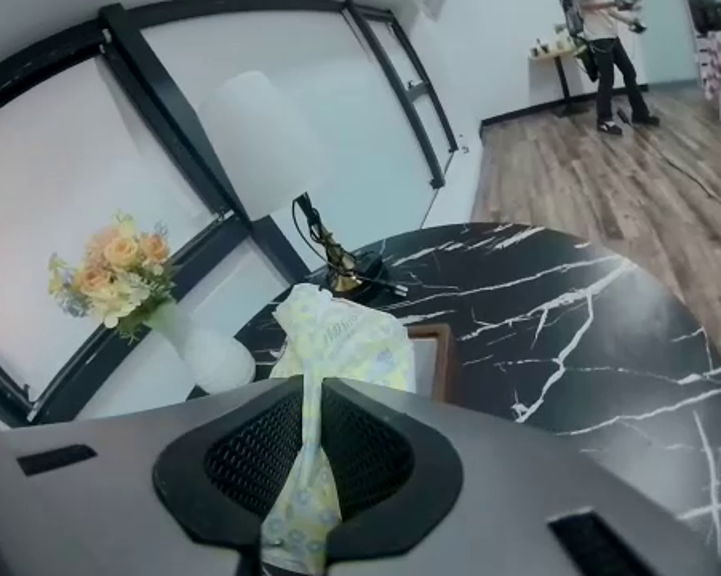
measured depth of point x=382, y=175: 1.37m.
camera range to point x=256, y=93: 0.22m.
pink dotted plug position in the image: Can't see any pink dotted plug.
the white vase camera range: 0.32m.
